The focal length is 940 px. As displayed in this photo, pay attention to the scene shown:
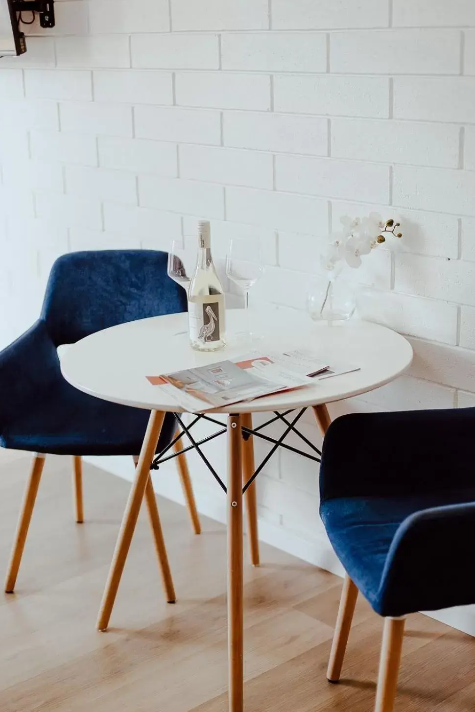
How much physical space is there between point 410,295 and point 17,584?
1.30m

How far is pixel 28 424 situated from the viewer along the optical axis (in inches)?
93.8

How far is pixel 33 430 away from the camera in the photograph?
7.73ft

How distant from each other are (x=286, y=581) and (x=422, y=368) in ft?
2.31

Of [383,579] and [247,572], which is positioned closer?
[383,579]

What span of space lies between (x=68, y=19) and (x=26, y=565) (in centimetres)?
170

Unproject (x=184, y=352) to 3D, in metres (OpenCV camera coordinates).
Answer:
(-0.12, -0.01, 2.15)

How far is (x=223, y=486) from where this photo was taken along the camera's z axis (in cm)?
209

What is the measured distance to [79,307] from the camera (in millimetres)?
2734

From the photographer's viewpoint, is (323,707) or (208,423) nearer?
(323,707)

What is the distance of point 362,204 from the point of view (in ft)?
7.53

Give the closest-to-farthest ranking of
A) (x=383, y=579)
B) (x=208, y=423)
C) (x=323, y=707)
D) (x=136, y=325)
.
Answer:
(x=383, y=579)
(x=323, y=707)
(x=136, y=325)
(x=208, y=423)

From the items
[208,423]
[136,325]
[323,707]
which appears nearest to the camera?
[323,707]

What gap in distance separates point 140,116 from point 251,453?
108 cm

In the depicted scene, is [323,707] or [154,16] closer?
[323,707]

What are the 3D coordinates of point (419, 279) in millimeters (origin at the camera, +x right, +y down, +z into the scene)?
(430, -181, 2222)

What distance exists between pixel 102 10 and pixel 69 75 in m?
0.27

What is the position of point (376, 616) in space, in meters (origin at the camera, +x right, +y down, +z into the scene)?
(0.34, 0.64, 2.34)

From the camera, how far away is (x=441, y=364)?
2225 millimetres

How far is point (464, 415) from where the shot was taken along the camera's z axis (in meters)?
1.94

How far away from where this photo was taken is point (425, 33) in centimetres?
206

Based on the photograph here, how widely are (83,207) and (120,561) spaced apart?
135cm

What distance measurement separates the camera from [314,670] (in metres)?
2.14
